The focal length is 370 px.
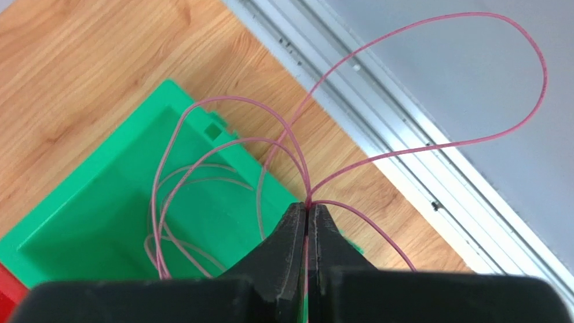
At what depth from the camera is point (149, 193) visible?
257 mm

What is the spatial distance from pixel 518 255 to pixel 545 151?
0.336 feet

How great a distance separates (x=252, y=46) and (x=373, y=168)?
123mm

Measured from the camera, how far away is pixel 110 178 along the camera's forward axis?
202mm

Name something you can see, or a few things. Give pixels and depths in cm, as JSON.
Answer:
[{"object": "metal rail", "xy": [409, 169], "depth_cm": 29.0}]

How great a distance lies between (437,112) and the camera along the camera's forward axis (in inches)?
12.00

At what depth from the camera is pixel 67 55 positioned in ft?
0.883

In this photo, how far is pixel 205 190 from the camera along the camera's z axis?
26.1 centimetres

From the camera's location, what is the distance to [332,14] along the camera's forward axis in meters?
0.314

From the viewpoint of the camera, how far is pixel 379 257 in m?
0.262

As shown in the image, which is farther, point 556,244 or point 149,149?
point 556,244

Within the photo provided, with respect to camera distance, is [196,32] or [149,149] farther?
[196,32]

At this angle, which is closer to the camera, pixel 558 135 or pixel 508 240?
pixel 558 135

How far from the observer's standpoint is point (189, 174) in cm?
26.0

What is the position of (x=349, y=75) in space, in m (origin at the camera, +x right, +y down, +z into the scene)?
(0.053, -0.072, 0.312)

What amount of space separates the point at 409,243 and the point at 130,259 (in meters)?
0.195

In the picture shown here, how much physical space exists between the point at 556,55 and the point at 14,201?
35.5 cm

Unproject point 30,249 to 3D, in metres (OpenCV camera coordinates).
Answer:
(-0.126, 0.043, 0.187)
